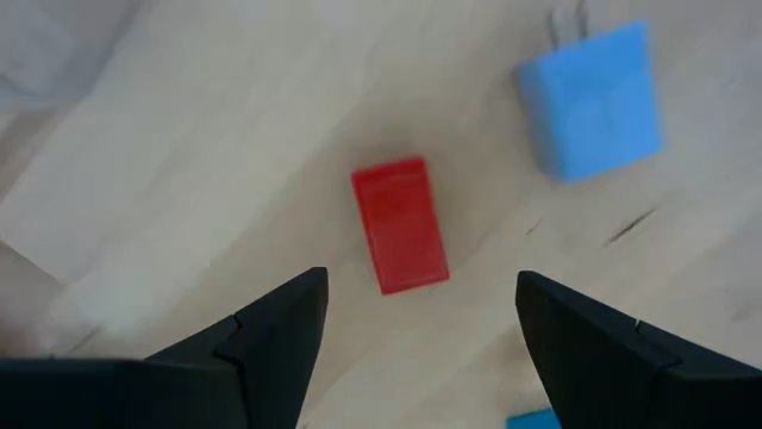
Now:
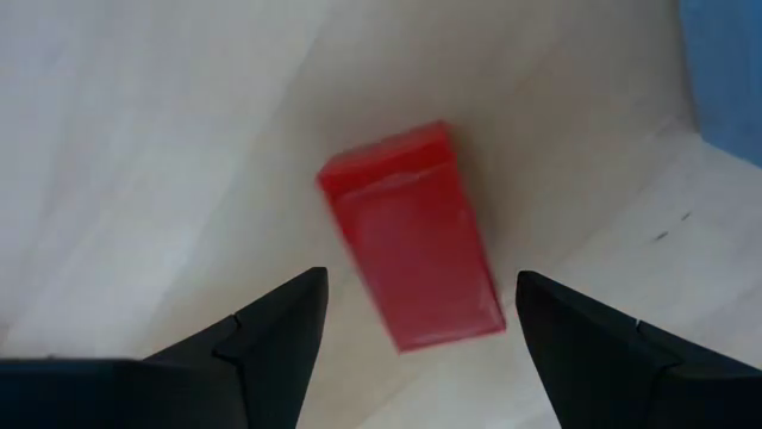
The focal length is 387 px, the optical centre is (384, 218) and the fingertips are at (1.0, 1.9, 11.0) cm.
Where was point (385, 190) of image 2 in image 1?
[390, 183]
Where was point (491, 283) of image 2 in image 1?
[441, 248]
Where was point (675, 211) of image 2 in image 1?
[534, 218]
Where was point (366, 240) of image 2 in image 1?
[374, 214]
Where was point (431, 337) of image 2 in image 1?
[403, 284]
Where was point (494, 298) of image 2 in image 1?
[443, 258]
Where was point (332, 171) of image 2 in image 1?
[360, 170]
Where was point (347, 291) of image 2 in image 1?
[348, 260]
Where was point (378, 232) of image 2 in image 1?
[381, 210]
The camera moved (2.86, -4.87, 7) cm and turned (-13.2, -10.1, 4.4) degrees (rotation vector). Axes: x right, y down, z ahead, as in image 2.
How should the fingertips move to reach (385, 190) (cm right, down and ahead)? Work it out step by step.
Match in image 1: (390, 183)
Lens distortion: small
Without the rotation = (390, 183) rotated by (13.2, 10.1, -4.4) degrees = (455, 85)
Disparity in y = 85 - 190 = -105 px
Pixels from centre = 85 - 218 = -133 px
Depth = (focal length * move down - pixels from centre * move ahead) / disparity = (387 * (-4.87) - (-133) * 7) / (-105) = (-1884.69 - (-931)) / (-105) = -953.69 / (-105) = 9.1 cm
Right of the camera = (x - centre x) * depth / focal length = (385 - 384) * 9.1 / 387 = 0.0 cm
Down from the camera = (y - centre y) * depth / focal length = (190 - 218) * 9.1 / 387 = -0.7 cm
From the fingertips = (right, down, depth) - fingertips = (0.0, -0.7, 9.1) - (1.0, 1.9, 11.0) = (-1.0, -2.6, -1.9) cm
Between the fingers? no
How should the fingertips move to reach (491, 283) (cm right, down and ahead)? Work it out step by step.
Match in image 1: (441, 248)
Lens distortion: small
Without the rotation = (441, 248) rotated by (13.2, 10.1, -4.4) degrees = (513, 150)
Disparity in y = 150 - 283 = -133 px
Pixels from centre = 150 - 218 = -68 px
Depth = (focal length * move down - pixels from centre * move ahead) / disparity = (387 * (-4.87) - (-68) * 7) / (-133) = (-1884.69 - (-476)) / (-133) = -1408.69 / (-133) = 10.6 cm
Right of the camera = (x - centre x) * depth / focal length = (491 - 384) * 10.6 / 387 = 2.9 cm
Down from the camera = (y - centre y) * depth / focal length = (283 - 218) * 10.6 / 387 = 1.8 cm
From the fingertips = (right, down, depth) - fingertips = (2.9, 1.8, 10.6) - (1.0, 1.9, 11.0) = (1.9, -0.1, -0.4) cm
Between the fingers? yes
